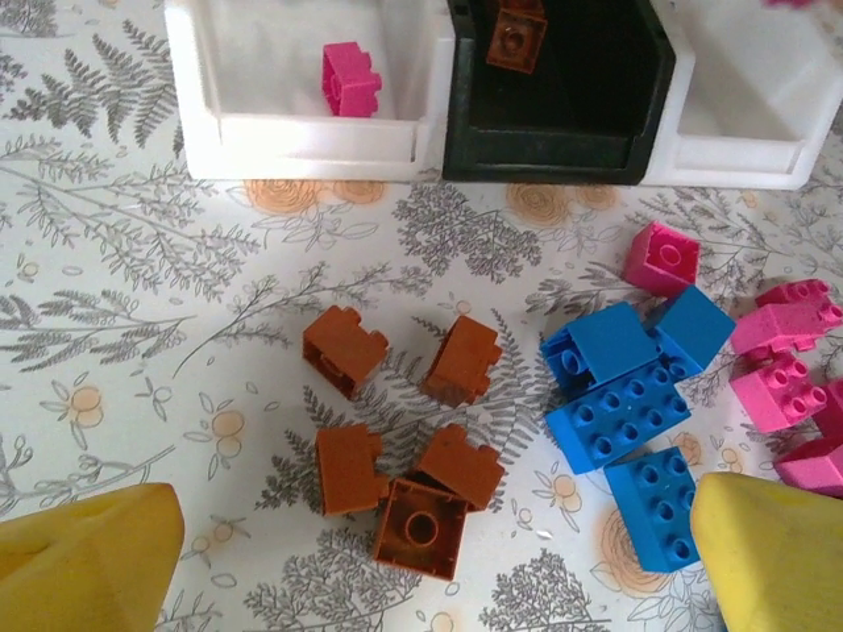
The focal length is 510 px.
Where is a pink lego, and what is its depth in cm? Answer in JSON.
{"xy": [349, 82], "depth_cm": 27.0}
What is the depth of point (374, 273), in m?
0.264
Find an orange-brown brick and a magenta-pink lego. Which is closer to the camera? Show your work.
Orange-brown brick: pixel (455, 381), depth ≈ 21.7 cm
Magenta-pink lego: pixel (777, 394), depth ≈ 26.6 cm
Depths: 21.7 < 26.6
Answer: orange-brown brick
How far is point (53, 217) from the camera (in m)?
0.239
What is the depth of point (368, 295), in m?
0.258
